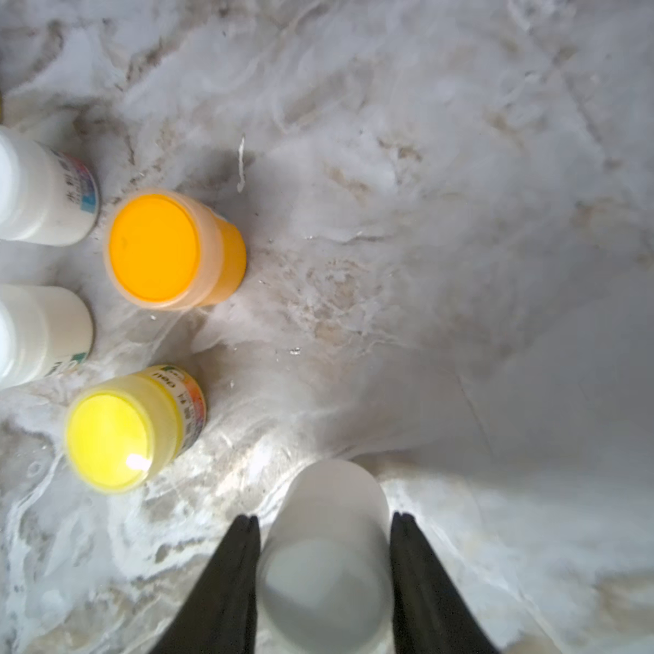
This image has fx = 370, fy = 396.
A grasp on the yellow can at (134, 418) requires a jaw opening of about 0.031 meters.
